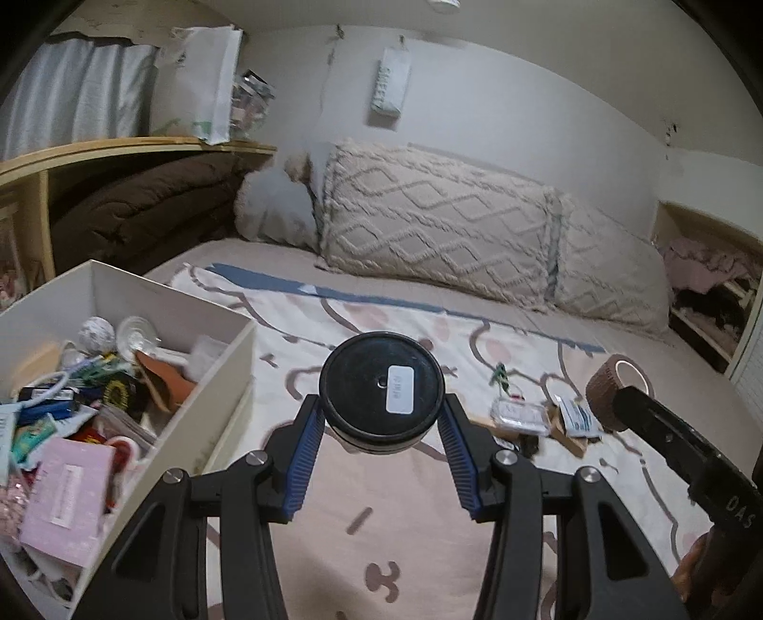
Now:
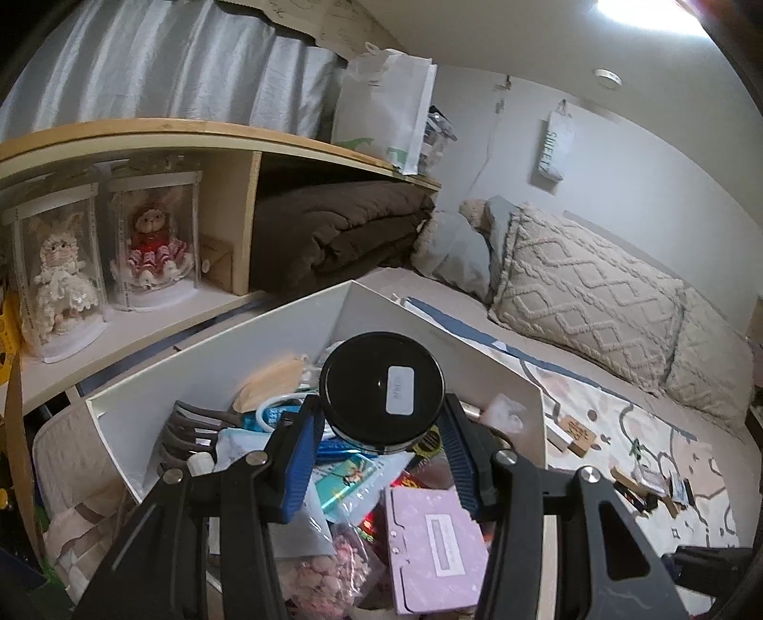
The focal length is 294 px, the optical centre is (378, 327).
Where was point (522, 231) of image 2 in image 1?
[339, 167]
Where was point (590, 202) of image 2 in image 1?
[437, 130]
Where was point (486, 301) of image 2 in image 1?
[317, 250]
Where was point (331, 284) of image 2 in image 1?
[136, 271]
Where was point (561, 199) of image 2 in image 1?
[403, 133]
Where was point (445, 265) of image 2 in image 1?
[266, 223]
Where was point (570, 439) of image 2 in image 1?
hidden
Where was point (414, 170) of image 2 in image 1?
[225, 138]
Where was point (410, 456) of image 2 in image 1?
[92, 412]
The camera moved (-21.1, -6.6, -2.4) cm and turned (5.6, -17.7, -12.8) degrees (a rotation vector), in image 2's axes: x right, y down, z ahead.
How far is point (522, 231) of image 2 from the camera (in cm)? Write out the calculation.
Match in image 1: (339, 167)
Lens distortion: too large to triangulate
Depth ≈ 73.7 cm
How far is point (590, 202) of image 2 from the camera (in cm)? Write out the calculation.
Match in image 1: (437, 130)
Lens distortion: too large to triangulate
Depth ≈ 91.6 cm
